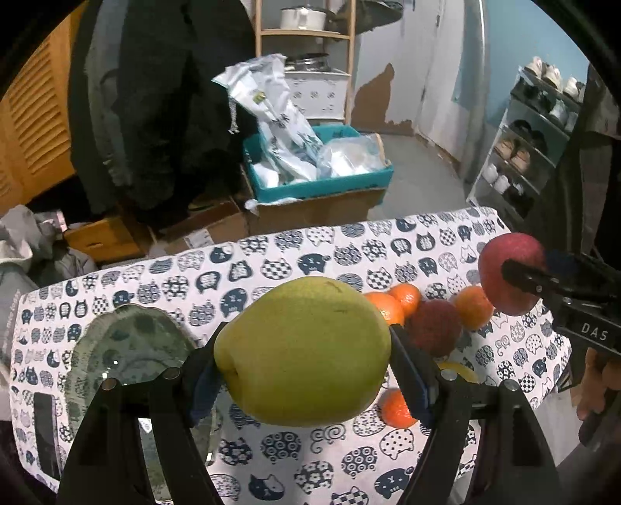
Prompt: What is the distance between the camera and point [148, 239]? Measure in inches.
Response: Point [148, 239] sits about 30.1 in away.

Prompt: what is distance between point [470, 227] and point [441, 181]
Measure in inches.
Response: Roughly 41.6 in in a straight line.

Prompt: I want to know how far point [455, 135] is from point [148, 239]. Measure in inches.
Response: Around 76.4 in, point to point.

